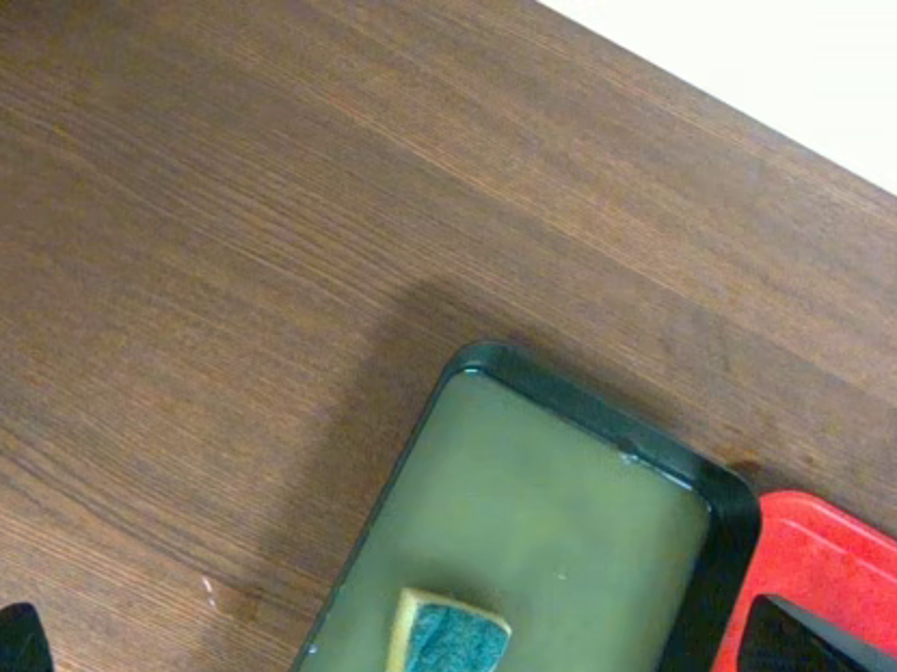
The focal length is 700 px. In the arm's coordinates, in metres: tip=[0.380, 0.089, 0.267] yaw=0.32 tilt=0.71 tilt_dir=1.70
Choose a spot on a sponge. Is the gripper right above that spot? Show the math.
Sponge: pixel (448, 644)
Where the gripper would land: (309, 580)
Error right in the image: about 0.067 m
Error up in the image: about -0.029 m
Image right, in the arm's axes = (cos(yaw), sin(yaw)) = (cos(0.32), sin(0.32)) = (0.949, 0.315)
Image up, in the arm's axes = (-sin(yaw), cos(yaw)) = (-0.315, 0.949)
Move = error right * image right + error up * image up = 0.067 * (0.949, 0.315) + (-0.029) * (-0.315, 0.949) = (0.073, -0.006) m
Goal = tip + move = (0.380, 0.089) + (0.073, -0.006) = (0.453, 0.083) m
Distance to move = sqrt(0.073^2 + (-0.006)^2) = 0.073 m
Lined up (within 0.02 m)? 0.073 >= 0.02, so no
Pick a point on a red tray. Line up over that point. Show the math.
Red tray: pixel (826, 562)
Where the gripper would land: (309, 580)
Error right in the image: about 0.301 m
Error up in the image: about 0.012 m
Image right, in the arm's axes = (cos(yaw), sin(yaw)) = (cos(0.32), sin(0.32)) = (0.949, 0.315)
Image up, in the arm's axes = (-sin(yaw), cos(yaw)) = (-0.315, 0.949)
Move = error right * image right + error up * image up = 0.301 * (0.949, 0.315) + 0.012 * (-0.315, 0.949) = (0.282, 0.106) m
Goal = tip + move = (0.380, 0.089) + (0.282, 0.106) = (0.662, 0.195) m
Distance to move = sqrt(0.282^2 + 0.106^2) = 0.301 m
Lined up before the move (within 0.02 m)? 0.301 >= 0.02, so no
